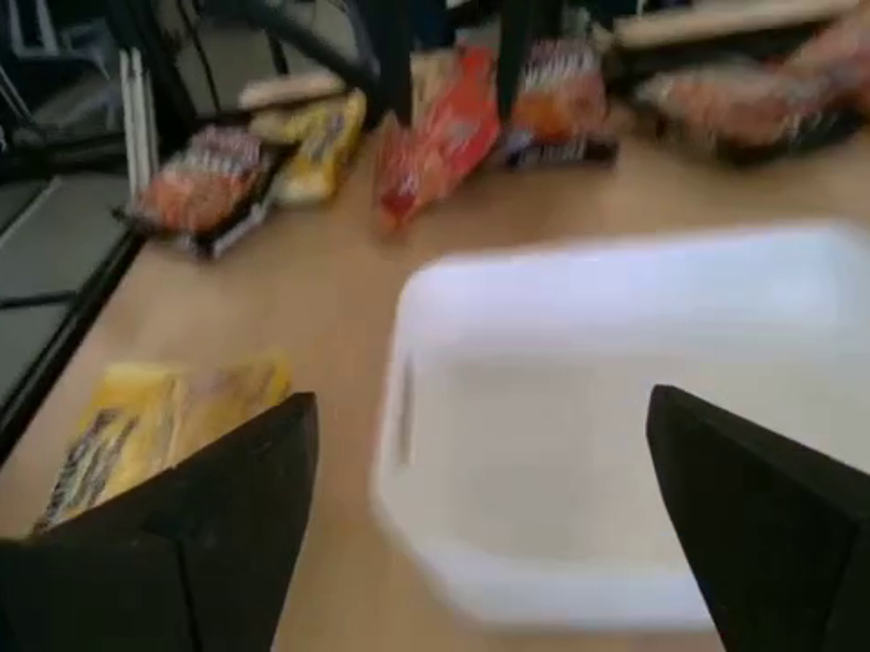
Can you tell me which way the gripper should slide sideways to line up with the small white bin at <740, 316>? Right.
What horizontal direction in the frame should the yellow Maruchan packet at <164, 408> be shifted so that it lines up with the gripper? Right.
